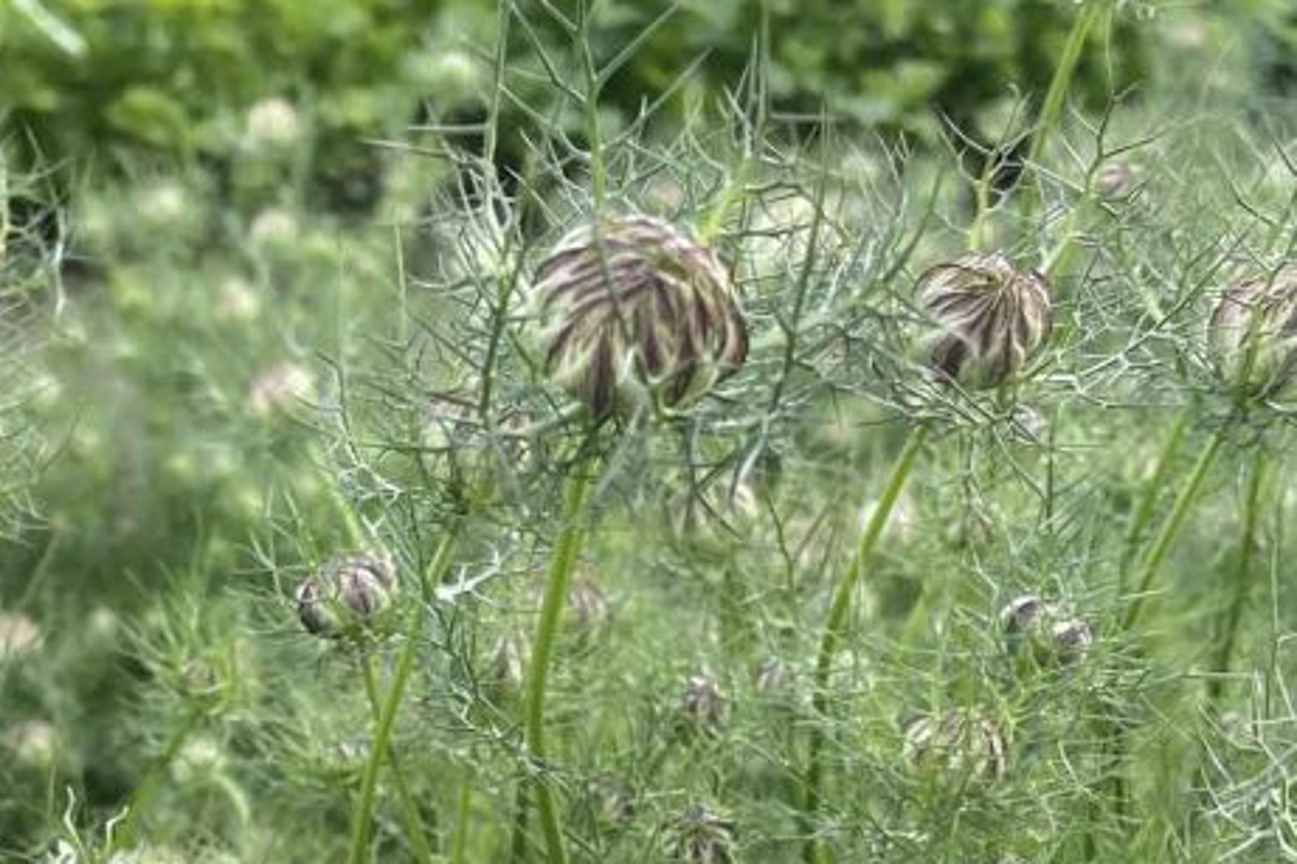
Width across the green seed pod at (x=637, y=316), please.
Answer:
approx. 2.2 centimetres
